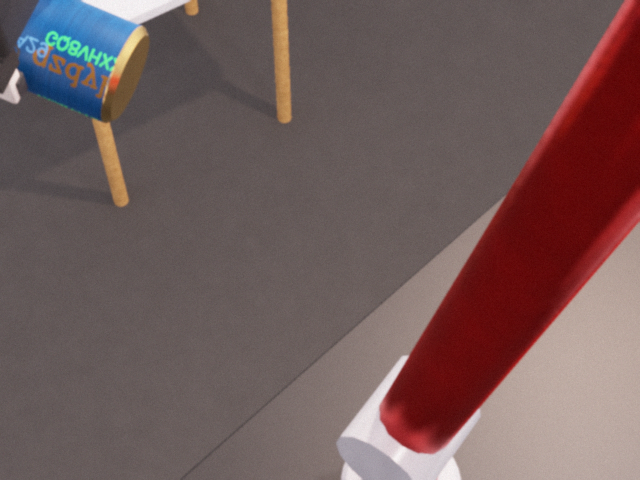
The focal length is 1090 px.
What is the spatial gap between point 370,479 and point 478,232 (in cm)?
32.4

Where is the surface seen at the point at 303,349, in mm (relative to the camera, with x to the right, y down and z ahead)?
(-29, 195, 1949)

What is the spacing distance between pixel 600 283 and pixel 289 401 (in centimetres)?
30.2

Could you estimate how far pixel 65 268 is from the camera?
6.725 feet

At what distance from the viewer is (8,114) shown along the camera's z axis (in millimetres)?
2267

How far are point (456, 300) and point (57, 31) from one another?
0.29m

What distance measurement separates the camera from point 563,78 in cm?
231.7

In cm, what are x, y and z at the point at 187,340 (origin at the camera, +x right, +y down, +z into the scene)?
(-23.8, 18.0, 196.1)

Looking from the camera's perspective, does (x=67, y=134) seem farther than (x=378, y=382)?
Yes

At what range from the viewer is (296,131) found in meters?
2.24

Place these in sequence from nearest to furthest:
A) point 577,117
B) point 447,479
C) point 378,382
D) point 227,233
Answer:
1. point 577,117
2. point 447,479
3. point 378,382
4. point 227,233

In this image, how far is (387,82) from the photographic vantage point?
231.3 cm

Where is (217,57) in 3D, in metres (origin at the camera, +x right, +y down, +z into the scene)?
(-0.221, -0.393, 2.356)

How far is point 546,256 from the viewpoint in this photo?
0.48 metres

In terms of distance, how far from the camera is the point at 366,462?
0.75 metres

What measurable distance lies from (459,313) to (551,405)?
38.6 cm

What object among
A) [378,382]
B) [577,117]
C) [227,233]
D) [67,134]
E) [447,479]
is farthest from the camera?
[67,134]

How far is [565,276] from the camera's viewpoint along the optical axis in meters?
0.49

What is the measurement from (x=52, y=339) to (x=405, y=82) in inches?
35.66

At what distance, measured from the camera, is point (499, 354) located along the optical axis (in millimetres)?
570

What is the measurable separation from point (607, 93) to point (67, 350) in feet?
5.49

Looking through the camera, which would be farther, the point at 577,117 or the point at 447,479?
the point at 447,479

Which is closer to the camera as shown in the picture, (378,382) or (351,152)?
(378,382)
